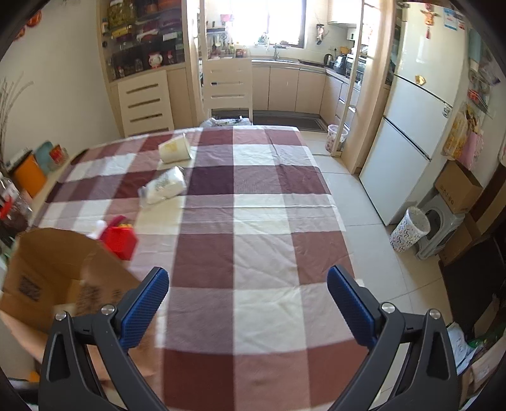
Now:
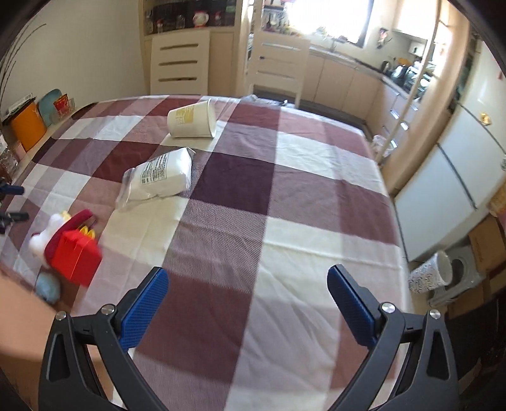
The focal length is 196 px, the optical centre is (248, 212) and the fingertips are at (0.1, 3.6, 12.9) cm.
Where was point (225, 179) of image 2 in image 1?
[205, 180]
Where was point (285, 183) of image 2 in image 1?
[242, 175]
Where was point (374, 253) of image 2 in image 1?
[309, 200]
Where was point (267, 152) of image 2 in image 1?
[227, 159]
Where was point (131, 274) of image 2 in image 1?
[161, 242]
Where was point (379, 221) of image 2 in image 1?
[311, 182]
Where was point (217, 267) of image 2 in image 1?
[210, 224]
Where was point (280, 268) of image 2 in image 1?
[246, 218]
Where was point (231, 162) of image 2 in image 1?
[206, 171]
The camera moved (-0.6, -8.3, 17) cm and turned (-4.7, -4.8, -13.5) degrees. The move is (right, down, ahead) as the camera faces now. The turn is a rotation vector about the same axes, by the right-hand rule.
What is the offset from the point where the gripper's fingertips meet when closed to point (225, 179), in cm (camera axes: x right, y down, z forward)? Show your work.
Match in image 1: (205, 180)
Lens distortion: too large to triangulate
Estimated depth: about 28.6 cm
Right of the camera: about -3.5 cm
Down from the camera: about -4.9 cm
From the fingertips = (right, down, depth) - fingertips = (-3.5, -4.9, 28.6) - (0.1, 3.6, 12.9) = (-3.6, -8.5, 15.7) cm
If I closed now, would that point be between the fingertips? no
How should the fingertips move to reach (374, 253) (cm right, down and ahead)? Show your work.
Match in image 1: (309, 200)
Lens distortion: too large to triangulate
Estimated depth: about 23.7 cm
Right of the camera: about 18.4 cm
Down from the camera: about 6.0 cm
From the fingertips = (right, down, depth) - fingertips = (18.4, 6.0, 23.7) - (0.1, 3.6, 12.9) = (18.3, 2.4, 10.8) cm
If I closed now, would that point be between the fingertips? no
